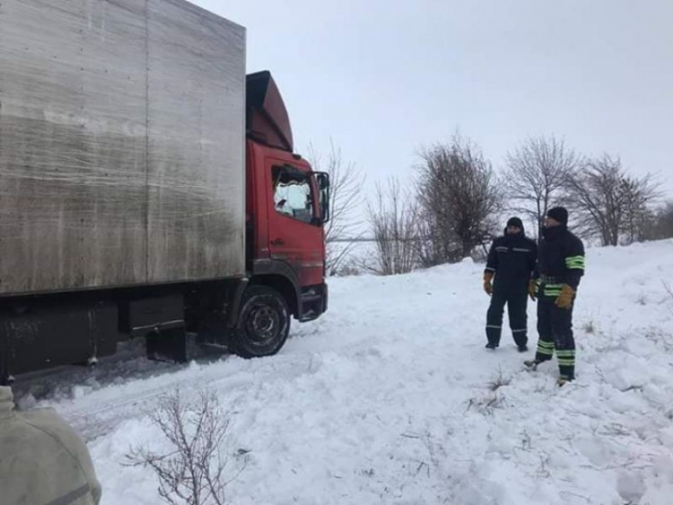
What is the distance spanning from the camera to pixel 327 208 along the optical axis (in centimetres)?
847

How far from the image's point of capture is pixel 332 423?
4.66 meters

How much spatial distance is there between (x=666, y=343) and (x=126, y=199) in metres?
6.20

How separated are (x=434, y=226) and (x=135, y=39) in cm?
2021

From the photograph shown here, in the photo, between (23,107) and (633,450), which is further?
(23,107)

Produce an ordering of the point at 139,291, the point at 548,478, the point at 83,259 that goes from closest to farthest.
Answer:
the point at 548,478 → the point at 83,259 → the point at 139,291

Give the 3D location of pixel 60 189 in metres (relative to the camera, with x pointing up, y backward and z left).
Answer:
(0.55, -4.78, 2.41)

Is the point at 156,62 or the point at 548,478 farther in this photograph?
the point at 156,62

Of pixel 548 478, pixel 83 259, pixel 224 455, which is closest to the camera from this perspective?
pixel 548 478

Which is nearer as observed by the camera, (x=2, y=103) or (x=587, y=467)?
(x=587, y=467)

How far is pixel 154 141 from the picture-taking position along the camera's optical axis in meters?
5.56

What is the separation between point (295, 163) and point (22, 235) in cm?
416

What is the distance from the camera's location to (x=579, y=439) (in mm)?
3928

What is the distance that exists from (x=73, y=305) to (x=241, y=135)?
2723 millimetres

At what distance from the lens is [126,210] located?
17.5ft

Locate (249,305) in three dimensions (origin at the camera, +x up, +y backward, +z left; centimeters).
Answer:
(-69, -720, 114)

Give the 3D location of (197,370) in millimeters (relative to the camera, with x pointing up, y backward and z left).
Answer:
(-1419, -6574, 1667)

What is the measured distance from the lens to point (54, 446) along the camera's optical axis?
129 cm

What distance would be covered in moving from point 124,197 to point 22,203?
957 millimetres

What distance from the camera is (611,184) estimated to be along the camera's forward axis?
32.1 metres

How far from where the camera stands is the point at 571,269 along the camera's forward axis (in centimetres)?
581

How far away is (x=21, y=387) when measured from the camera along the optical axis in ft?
19.0

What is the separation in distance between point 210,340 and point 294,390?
2098 mm
